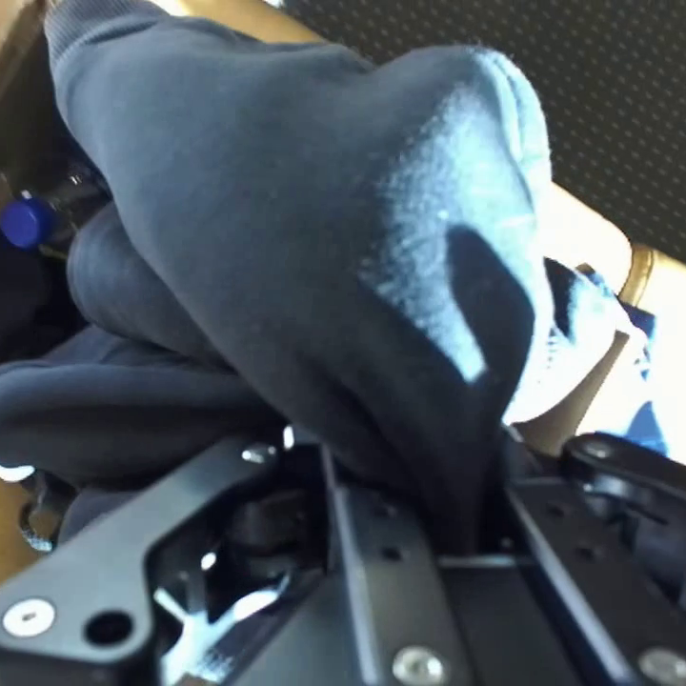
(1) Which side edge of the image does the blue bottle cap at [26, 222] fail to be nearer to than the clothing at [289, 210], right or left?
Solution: right
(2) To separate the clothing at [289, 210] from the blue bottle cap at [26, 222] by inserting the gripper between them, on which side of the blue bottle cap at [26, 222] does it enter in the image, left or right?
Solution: right
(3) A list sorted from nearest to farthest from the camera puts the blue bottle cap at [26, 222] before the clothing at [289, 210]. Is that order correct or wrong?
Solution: wrong
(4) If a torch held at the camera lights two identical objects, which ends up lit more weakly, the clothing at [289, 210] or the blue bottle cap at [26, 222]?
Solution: the blue bottle cap
